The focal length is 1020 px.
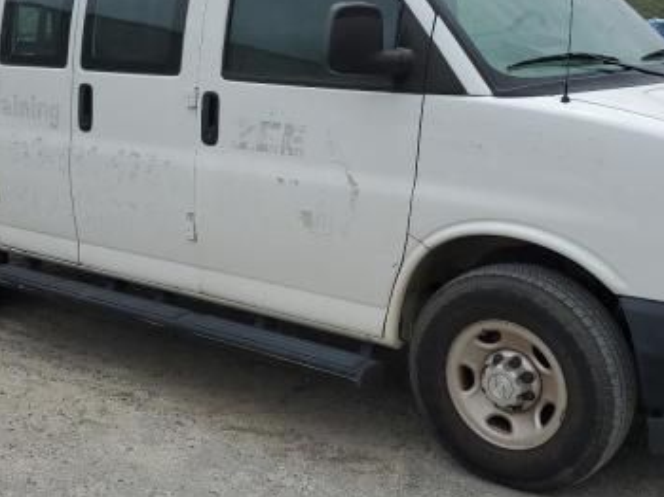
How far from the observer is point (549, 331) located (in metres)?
3.45

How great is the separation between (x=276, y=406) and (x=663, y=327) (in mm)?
1898

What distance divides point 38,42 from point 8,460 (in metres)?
2.07

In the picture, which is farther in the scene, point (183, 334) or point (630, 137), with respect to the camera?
point (183, 334)

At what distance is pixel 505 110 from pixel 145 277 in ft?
6.46

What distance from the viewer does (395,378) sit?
16.2ft

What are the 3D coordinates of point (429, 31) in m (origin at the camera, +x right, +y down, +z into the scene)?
(0.35, -0.79, 3.66)

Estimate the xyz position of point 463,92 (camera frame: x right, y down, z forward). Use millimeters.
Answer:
(466, -554, 3586)

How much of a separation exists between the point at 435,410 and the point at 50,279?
2324 mm

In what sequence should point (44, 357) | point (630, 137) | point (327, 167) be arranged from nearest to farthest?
point (630, 137)
point (327, 167)
point (44, 357)

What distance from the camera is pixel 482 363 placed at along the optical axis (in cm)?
371

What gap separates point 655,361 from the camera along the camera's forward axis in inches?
130

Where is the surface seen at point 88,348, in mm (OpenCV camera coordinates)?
(-1277, 520, 5341)

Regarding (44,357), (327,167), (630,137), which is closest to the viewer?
(630,137)

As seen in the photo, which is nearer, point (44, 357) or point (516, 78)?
point (516, 78)

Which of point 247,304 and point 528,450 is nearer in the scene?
point 528,450

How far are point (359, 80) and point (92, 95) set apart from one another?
1497 millimetres

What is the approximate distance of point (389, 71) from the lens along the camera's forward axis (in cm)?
361

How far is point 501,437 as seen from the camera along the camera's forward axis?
3.71 m

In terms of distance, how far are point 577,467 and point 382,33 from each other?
166cm

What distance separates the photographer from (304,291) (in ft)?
13.4

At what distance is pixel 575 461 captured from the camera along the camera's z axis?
352cm

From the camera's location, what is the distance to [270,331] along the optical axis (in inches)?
170
